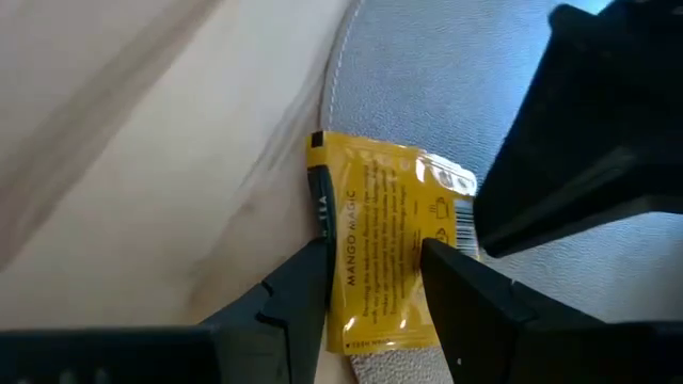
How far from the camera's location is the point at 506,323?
0.196ft

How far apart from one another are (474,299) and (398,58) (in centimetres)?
10.1

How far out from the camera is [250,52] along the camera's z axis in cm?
10.7

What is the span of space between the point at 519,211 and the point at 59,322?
0.12 m

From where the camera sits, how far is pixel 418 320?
0.10 m

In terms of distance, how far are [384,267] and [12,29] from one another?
11.0cm

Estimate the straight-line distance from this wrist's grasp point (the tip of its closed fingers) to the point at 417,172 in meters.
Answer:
0.03

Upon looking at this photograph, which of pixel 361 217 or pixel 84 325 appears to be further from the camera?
pixel 361 217

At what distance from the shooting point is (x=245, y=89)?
0.341ft

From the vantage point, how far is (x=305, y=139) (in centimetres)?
11.0

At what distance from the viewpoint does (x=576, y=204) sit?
0.323ft

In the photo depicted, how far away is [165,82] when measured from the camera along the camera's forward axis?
9.3 centimetres

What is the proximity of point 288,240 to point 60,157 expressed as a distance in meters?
0.06

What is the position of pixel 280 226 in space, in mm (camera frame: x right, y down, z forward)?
(-19, 10, 100)

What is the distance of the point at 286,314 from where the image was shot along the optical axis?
0.06 meters

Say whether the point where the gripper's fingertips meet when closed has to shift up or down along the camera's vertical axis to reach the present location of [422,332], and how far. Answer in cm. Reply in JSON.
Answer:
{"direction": "down", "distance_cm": 2.4}

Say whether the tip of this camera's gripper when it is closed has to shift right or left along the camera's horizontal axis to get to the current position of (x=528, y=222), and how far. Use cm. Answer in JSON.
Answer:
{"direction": "right", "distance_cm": 4.6}

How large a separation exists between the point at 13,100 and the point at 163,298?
5.6 centimetres

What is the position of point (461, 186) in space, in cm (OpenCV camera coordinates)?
(4.0, -0.2, 12.0)

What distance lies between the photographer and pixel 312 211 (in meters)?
0.11

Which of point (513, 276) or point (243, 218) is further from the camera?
point (513, 276)

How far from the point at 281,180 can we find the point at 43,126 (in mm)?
57

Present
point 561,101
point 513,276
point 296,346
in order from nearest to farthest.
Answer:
point 296,346 → point 561,101 → point 513,276

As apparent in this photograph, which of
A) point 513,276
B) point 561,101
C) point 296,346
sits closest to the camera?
point 296,346

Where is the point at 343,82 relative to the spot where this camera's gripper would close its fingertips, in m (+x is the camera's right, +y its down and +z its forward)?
(-0.012, -0.057, 0.013)

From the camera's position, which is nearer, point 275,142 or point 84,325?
point 84,325

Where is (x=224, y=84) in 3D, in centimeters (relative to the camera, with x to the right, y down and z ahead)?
(-3.6, -3.2, 10.1)
